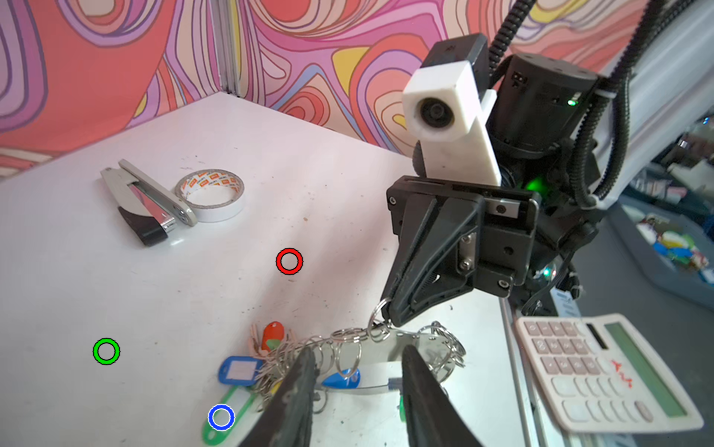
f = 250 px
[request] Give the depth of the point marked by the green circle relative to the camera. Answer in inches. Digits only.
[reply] 9.2
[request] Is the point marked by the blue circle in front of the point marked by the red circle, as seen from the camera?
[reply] yes
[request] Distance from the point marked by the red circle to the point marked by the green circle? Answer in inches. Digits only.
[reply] 7.4
